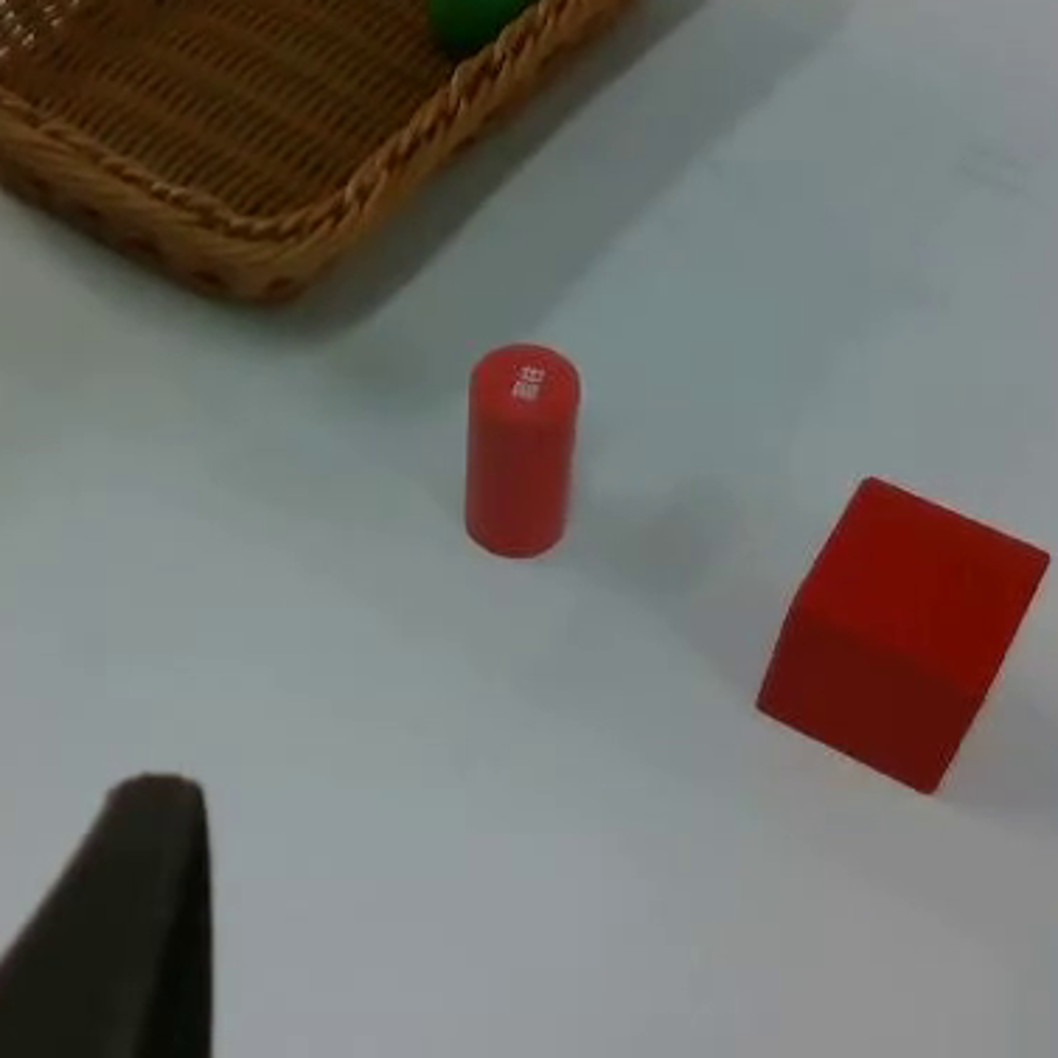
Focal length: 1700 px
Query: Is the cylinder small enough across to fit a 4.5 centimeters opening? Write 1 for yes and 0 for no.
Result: 1
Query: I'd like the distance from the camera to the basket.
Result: about 49.6 centimeters
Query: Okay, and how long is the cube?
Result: about 6.6 centimeters
